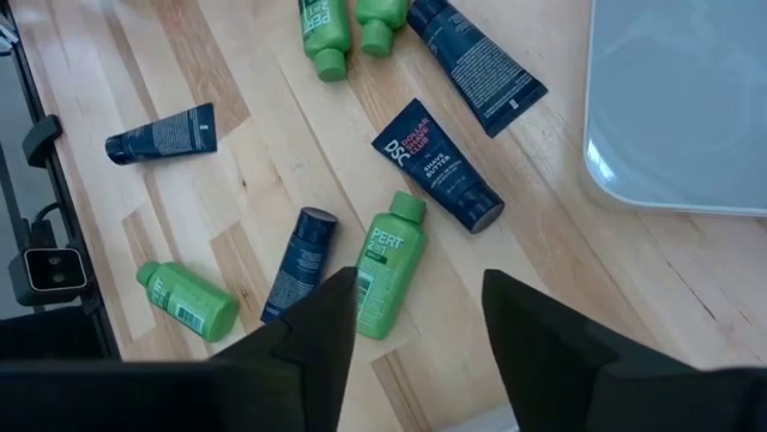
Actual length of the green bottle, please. 9.6 centimeters
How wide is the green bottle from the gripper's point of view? 3.7 centimeters
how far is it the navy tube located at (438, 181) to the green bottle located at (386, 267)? 6.4 centimeters
